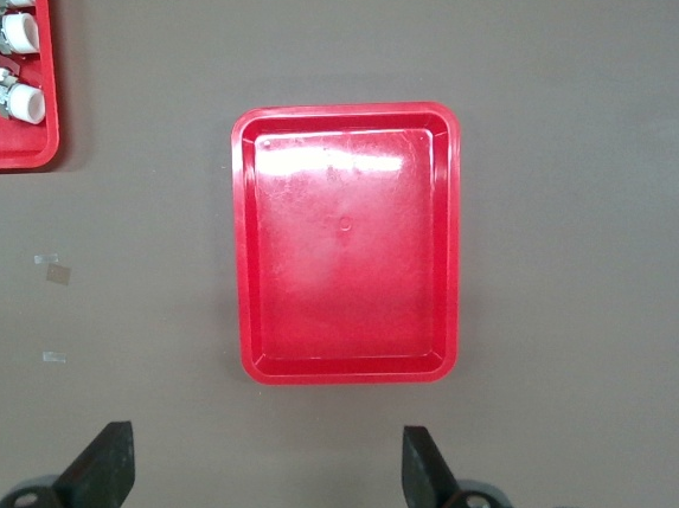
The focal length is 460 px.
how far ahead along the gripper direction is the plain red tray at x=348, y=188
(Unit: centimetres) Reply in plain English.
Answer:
Looks like 41.4 cm.
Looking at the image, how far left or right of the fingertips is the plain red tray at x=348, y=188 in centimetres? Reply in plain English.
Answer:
For the plain red tray at x=348, y=188: 7.1 cm right.
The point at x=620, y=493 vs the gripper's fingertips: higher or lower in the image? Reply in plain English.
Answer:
The point at x=620, y=493 is lower in the image.
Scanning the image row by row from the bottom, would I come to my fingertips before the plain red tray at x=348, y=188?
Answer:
Yes.
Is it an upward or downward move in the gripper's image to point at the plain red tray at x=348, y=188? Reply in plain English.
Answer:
Up, as the camera sees it.
